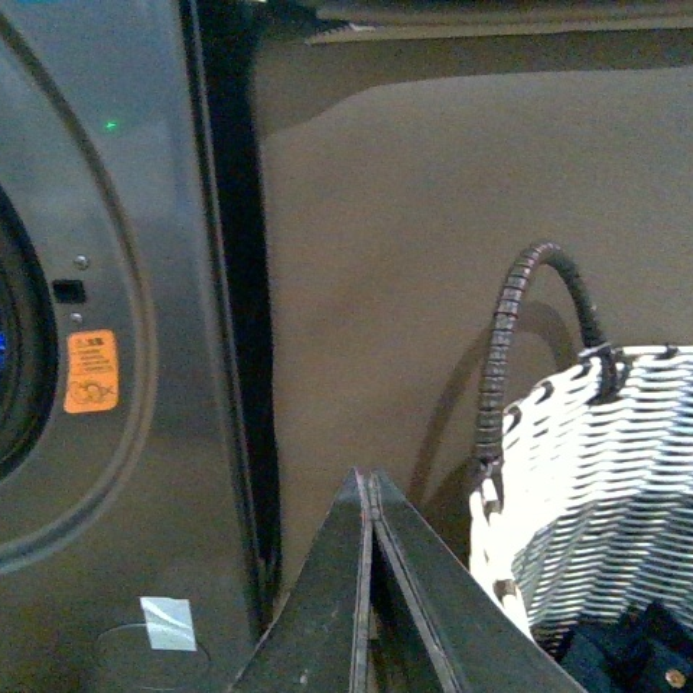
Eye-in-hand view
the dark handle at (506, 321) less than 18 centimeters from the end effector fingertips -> yes
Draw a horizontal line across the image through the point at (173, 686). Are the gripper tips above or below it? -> above
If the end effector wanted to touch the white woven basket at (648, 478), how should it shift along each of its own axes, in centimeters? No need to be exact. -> 19 centimeters right, 16 centimeters down and 18 centimeters forward
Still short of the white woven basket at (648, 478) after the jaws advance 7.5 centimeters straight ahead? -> yes
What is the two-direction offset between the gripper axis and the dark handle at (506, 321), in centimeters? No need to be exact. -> 7 centimeters right and 3 centimeters down
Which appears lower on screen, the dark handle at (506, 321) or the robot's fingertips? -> the robot's fingertips
